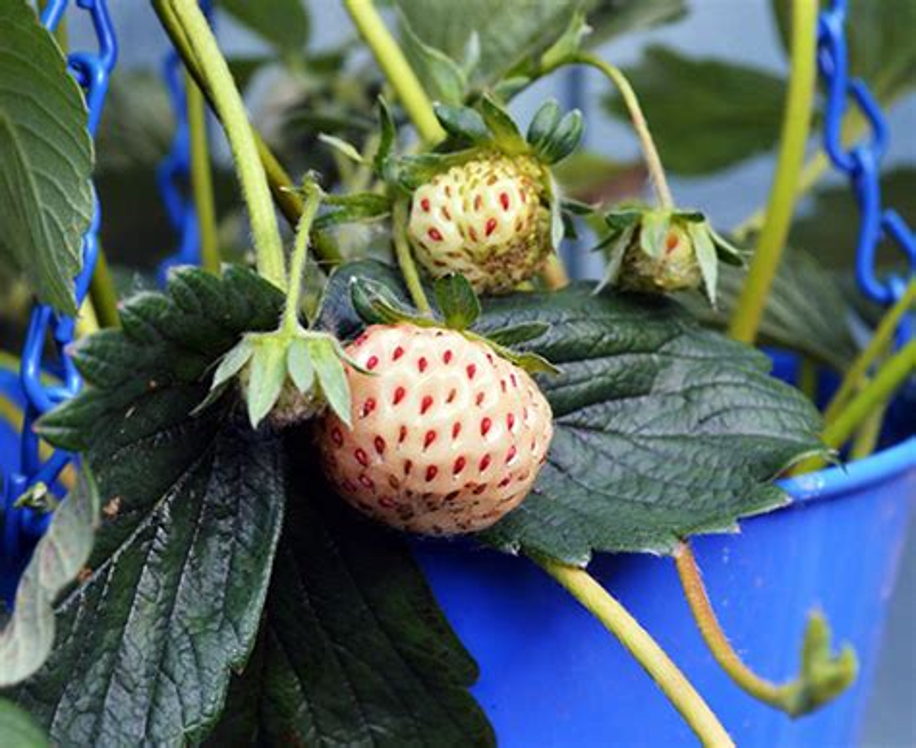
Q: The ripe pineberry fruit @ <435, 431> and the green leaf @ <646, 428>: distance? No need to be exact.
A: 0.05 m
Q: The ripe pineberry fruit @ <435, 431> or the green leaf @ <646, 428>: which one is nearer the camera?
A. the green leaf B. the ripe pineberry fruit
A: B
Q: I'm trying to figure out if the green calyx @ <449, 317> or the spot at pixel <72, 553> is closer to the camera. Which?
A. the spot at pixel <72, 553> B. the green calyx @ <449, 317>
A: A
Q: At what distance from the camera does the spot at pixel <677, 325> appear?
A. 0.32 m B. 0.53 m
A: A
Q: how far the green calyx @ <449, 317> from the spot at pixel <677, 325>
A. 0.05 m B. 0.18 m C. 0.10 m D. 0.34 m
A: A
Q: Is the spot at pixel <665, 486> nearer to the camera than the spot at pixel <887, 341>, or the other way round?
A. the spot at pixel <665, 486> B. the spot at pixel <887, 341>
A: A
Q: Measure how far the spot at pixel <665, 486> and the spot at pixel <72, 553> are from each other.
A. 0.05 m B. 0.09 m
A: B
